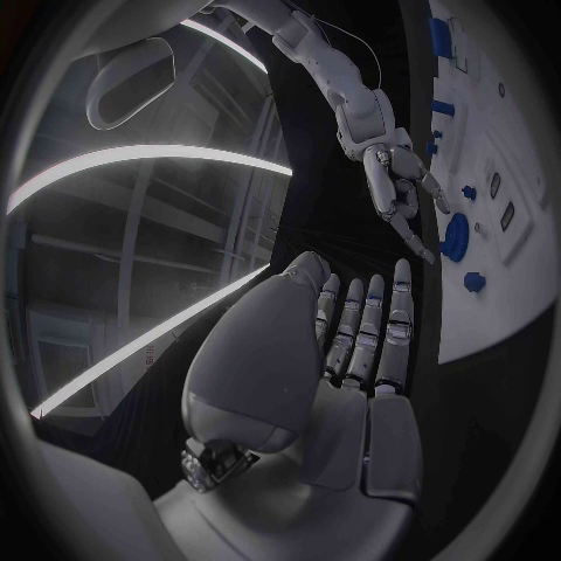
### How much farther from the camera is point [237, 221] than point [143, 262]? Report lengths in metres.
about 0.84 metres

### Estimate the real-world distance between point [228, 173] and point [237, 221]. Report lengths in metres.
about 0.67 metres

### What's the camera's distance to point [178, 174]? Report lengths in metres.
about 1.66 metres

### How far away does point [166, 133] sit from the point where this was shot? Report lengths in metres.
about 1.27 metres

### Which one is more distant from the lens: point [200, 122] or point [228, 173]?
point [228, 173]

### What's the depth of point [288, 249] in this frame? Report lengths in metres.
about 1.39 metres

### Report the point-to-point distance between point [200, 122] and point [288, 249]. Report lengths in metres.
about 1.92 metres

